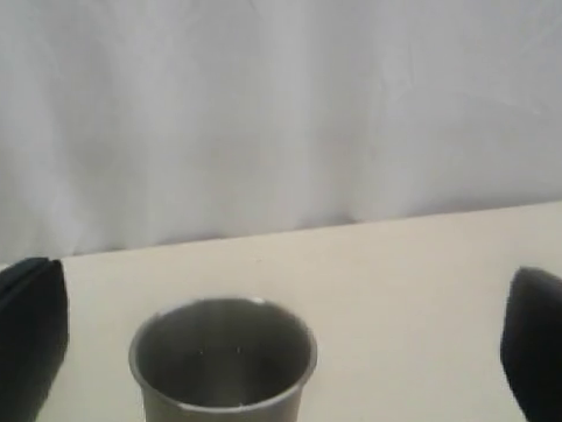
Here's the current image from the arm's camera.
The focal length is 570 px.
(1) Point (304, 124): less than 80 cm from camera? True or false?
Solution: true
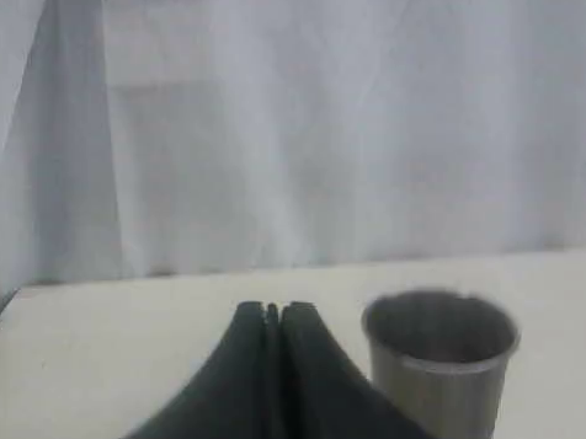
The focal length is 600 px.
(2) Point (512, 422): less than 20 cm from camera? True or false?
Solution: false
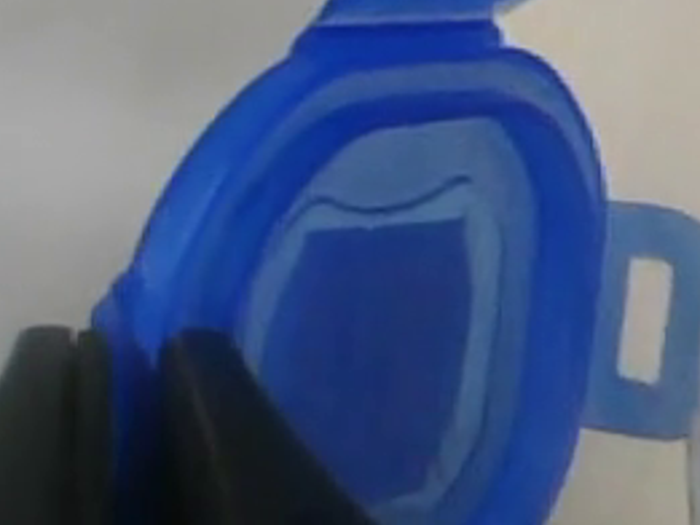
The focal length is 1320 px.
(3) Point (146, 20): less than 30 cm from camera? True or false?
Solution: false
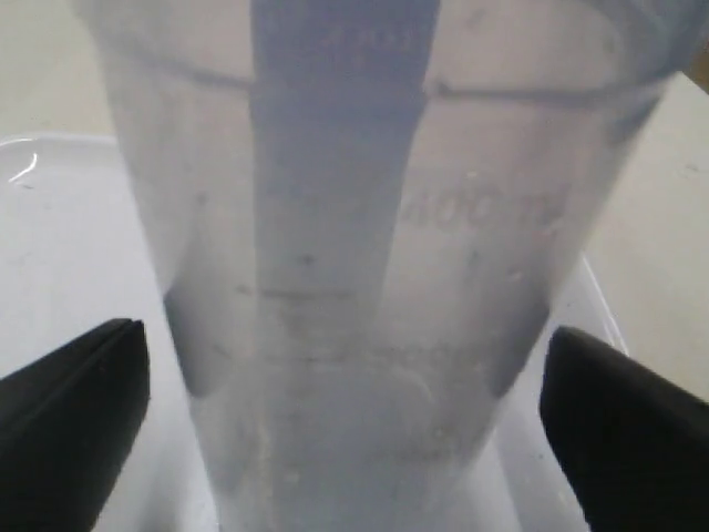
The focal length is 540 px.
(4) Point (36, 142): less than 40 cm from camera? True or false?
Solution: true
